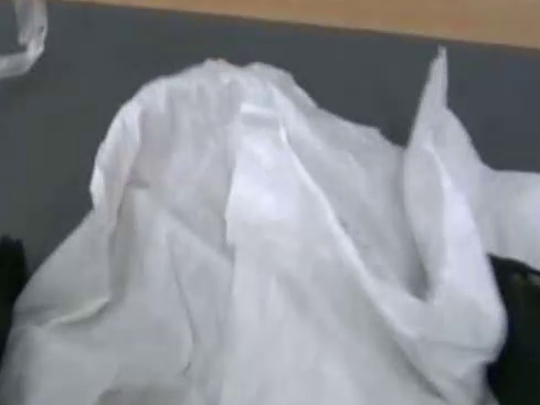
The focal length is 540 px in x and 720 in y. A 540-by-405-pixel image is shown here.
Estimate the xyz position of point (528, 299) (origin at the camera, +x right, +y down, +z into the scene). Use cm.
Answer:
(4.5, 1.3, 10.3)

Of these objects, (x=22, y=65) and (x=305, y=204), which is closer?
(x=305, y=204)

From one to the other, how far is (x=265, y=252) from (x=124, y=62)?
0.081 metres

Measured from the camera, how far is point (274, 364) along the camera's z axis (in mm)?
100

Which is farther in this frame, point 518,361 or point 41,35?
point 41,35

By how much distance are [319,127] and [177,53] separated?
0.063m

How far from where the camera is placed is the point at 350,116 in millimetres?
159

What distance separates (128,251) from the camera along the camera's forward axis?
11.0cm

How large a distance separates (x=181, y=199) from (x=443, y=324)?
0.180 ft

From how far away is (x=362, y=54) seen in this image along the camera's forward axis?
178 mm

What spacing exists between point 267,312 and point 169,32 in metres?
0.096

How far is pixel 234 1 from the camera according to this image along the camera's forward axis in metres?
0.193

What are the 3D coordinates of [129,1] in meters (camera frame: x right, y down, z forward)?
(-0.049, -0.052, 0.186)

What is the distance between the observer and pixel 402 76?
0.567 feet

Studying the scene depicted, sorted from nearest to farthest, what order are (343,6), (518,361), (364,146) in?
1. (518,361)
2. (364,146)
3. (343,6)

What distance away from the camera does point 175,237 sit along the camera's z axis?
0.361 ft

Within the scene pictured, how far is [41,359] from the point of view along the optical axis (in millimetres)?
98

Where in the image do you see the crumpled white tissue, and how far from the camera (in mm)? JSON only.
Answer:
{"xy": [308, 309], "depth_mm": 105}
